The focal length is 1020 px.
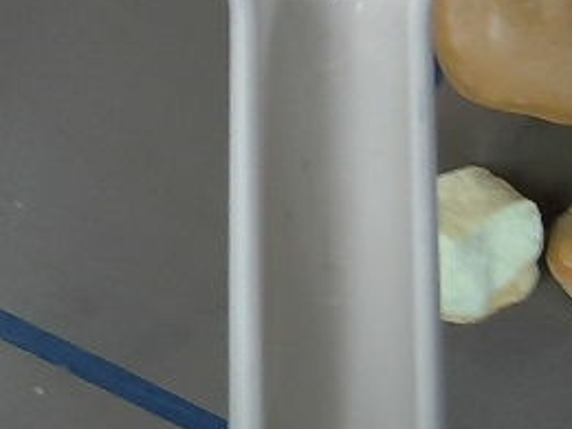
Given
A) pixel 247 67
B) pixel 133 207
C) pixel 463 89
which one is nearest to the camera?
pixel 247 67

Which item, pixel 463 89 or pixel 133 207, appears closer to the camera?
pixel 463 89

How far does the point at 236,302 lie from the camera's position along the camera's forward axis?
14.6cm

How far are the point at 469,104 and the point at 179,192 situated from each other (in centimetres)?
11.2

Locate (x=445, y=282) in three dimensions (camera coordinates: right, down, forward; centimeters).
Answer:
(5.4, 2.3, 35.4)

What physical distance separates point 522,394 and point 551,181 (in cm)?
8.0

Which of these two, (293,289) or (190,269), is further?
(190,269)

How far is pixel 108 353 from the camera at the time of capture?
0.382 metres

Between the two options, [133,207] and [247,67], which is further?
[133,207]

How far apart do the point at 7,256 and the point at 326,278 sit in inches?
9.82

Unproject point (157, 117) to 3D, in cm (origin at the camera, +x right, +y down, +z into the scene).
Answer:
(-4.7, -3.6, 37.3)

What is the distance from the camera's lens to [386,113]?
0.150 m

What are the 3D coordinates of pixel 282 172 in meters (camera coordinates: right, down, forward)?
(-0.001, -0.006, 0.152)

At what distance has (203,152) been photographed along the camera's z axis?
1.229ft

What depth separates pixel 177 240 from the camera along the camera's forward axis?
0.378m

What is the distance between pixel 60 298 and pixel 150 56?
0.313ft

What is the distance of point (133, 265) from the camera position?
1.242 ft

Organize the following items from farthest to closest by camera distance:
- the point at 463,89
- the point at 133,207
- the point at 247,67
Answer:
the point at 133,207 → the point at 463,89 → the point at 247,67

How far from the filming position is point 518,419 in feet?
1.289

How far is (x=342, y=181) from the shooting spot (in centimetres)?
15.3

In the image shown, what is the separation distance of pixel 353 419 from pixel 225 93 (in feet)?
0.786

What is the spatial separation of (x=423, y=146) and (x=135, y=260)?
245mm

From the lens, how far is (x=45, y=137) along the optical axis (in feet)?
1.219
